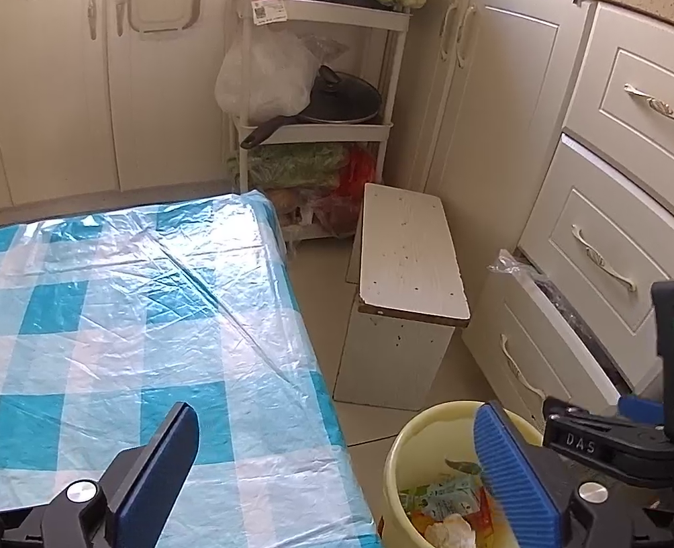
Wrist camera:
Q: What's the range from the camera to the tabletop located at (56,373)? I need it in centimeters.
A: 23.1
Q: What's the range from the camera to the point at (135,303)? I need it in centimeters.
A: 29.0
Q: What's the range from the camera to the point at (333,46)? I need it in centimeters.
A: 87.6
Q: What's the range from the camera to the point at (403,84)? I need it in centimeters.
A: 96.6
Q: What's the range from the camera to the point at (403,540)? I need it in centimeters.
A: 35.0
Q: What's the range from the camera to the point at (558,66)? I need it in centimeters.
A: 50.7
